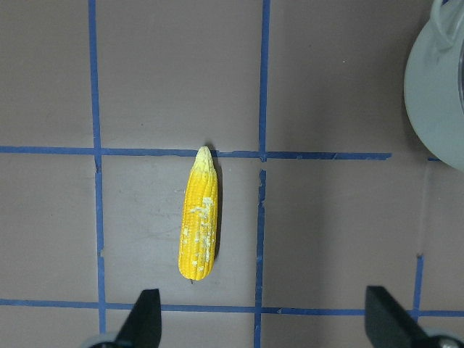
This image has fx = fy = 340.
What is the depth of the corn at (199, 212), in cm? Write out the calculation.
Actual size ≈ 18.2 cm
Endpoints: (194, 279), (204, 147)
Apparent size = √((204 − 194)² + (279 − 147)²) = 132 px
Distance = focal length × actual size ÷ apparent size = 340 × 18.2 ÷ 132 = 46.9 cm
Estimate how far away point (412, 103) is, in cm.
42.6
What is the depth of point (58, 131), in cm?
48.3
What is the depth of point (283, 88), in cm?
47.0
